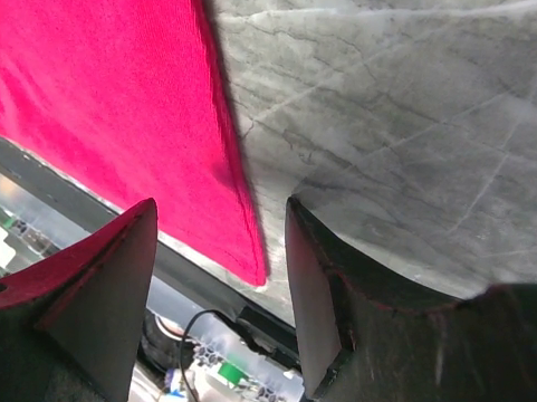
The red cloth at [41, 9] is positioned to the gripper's left.
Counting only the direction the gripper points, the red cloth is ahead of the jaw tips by 4.1 centimetres.
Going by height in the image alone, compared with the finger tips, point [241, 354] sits lower.
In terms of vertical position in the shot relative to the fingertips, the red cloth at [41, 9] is further up.
